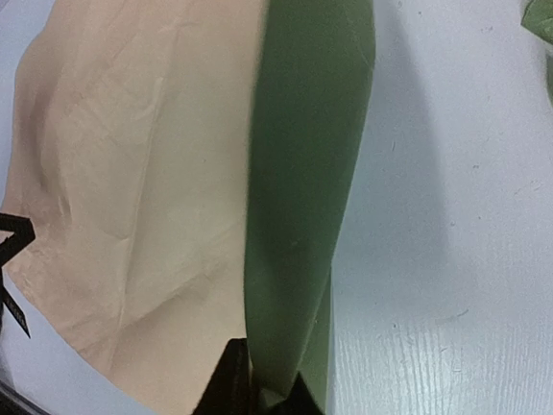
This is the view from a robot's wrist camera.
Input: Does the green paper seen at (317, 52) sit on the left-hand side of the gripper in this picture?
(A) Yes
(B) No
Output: (B)
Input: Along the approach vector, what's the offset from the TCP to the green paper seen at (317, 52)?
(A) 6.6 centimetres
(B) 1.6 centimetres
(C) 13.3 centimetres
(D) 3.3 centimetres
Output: (C)
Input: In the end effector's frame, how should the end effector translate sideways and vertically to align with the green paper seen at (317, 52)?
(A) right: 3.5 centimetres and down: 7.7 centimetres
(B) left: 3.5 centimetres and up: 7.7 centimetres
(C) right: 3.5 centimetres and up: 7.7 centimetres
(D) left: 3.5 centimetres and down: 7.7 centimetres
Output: (C)
